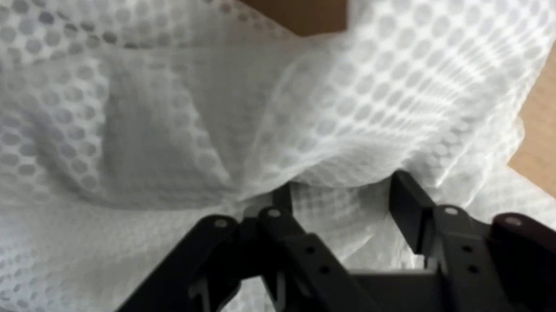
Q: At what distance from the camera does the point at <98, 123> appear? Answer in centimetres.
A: 13.5 cm
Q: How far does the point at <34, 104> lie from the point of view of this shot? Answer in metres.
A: 0.127 m
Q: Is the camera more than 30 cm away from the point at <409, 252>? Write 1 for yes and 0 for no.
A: 0
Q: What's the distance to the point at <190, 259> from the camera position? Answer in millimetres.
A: 100 mm
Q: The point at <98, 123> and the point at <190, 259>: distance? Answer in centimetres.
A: 7.1 cm
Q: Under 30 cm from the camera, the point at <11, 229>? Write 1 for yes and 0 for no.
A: 1
